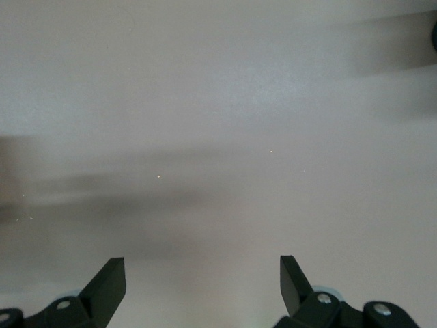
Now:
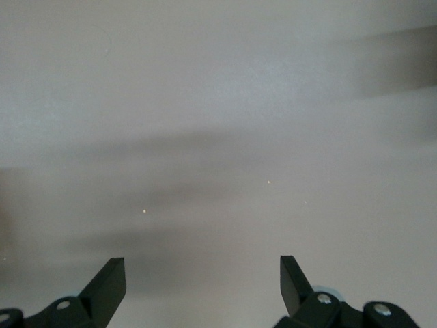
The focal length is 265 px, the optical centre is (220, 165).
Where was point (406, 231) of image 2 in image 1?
[396, 201]
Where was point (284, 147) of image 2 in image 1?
[285, 121]
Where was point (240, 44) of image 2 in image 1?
[248, 26]
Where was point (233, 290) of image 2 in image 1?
[236, 253]
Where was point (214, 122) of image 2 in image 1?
[223, 96]
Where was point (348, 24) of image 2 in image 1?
[345, 10]
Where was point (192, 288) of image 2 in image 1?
[199, 250]
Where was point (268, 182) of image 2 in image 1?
[270, 152]
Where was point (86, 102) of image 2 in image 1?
[109, 76]
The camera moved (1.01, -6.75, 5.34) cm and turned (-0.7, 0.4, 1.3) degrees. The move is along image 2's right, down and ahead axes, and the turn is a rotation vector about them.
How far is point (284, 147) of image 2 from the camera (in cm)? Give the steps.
In image 1: (285, 121)
Lens distortion: small
With the camera's turn undone = (285, 121) rotated by (0.7, -0.4, -1.3) degrees = (282, 116)
Parallax in y = 116 - 147 = -31 px
Pixels from centre = 116 - 165 = -49 px
Depth = (focal length * move down - pixels from centre * move ahead) / parallax = (265 * (-6.75) - (-49) * 5.34) / (-31) = (-1788.75 - (-261.66)) / (-31) = -1527.09 / (-31) = 49.3 cm
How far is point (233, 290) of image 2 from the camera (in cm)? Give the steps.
In image 1: (236, 253)
Lens distortion: small
With the camera's turn undone = (236, 253) rotated by (0.7, -0.4, -1.3) degrees = (236, 249)
Parallax in y = 249 - 290 = -41 px
Pixels from centre = 249 - 165 = 84 px
Depth = (focal length * move down - pixels from centre * move ahead) / parallax = (265 * (-6.75) - 84 * 5.34) / (-41) = (-1788.75 - 448.56) / (-41) = -2237.31 / (-41) = 54.6 cm
